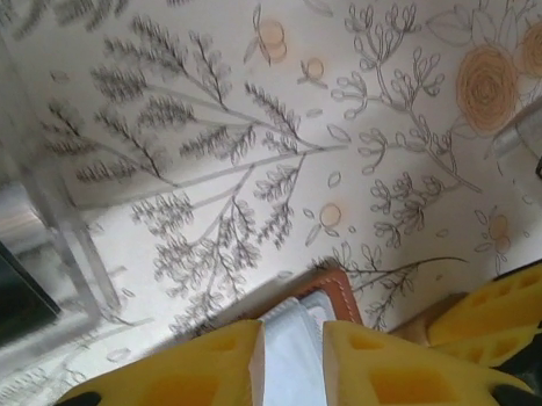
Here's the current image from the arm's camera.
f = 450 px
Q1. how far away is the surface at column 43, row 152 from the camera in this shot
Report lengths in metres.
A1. Approximately 0.131 m.

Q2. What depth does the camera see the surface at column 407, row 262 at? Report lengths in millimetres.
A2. About 192 mm from the camera.

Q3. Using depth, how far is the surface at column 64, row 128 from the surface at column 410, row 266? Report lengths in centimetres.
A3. Looks like 14.2 cm.

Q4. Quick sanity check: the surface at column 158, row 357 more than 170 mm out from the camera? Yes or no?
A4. no

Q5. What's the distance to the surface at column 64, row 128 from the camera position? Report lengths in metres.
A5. It's about 0.132 m away.

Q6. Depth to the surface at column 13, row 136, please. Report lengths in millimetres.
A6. 127 mm or so.

